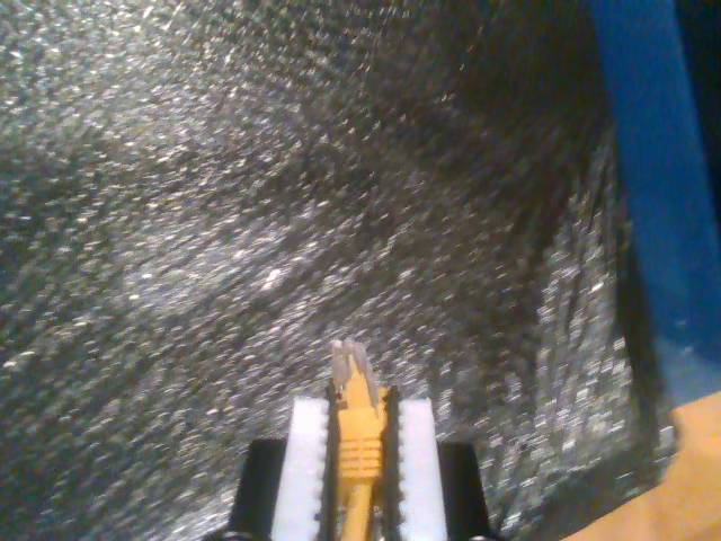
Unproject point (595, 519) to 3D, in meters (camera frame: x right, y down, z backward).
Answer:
(0.115, 0.127, -0.350)

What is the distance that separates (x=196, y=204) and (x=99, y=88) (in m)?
0.059

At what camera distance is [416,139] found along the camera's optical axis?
0.317m

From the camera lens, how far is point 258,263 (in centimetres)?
29.4

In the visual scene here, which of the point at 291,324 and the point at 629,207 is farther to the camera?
the point at 629,207

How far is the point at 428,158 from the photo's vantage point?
0.318m

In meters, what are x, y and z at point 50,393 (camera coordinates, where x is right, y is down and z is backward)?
(-0.123, 0.049, -0.268)

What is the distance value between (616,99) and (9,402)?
344 mm

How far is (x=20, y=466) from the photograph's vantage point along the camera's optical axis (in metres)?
0.263

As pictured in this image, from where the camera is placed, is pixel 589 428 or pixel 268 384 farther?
pixel 589 428

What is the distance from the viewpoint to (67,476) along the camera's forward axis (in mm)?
268

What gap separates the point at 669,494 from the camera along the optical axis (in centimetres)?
38.0

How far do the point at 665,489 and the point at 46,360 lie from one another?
32.0 cm

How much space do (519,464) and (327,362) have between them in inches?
4.18

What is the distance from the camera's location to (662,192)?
408 mm

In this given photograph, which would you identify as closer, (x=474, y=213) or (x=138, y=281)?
(x=138, y=281)

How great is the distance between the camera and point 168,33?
284 mm

